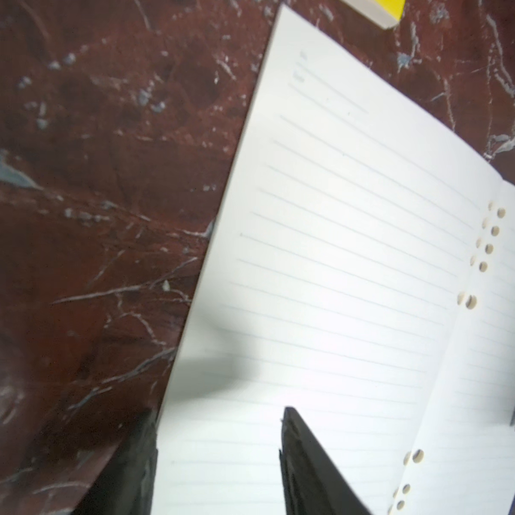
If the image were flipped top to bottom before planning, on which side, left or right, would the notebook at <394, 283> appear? right
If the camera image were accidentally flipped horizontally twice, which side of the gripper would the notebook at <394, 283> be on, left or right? right
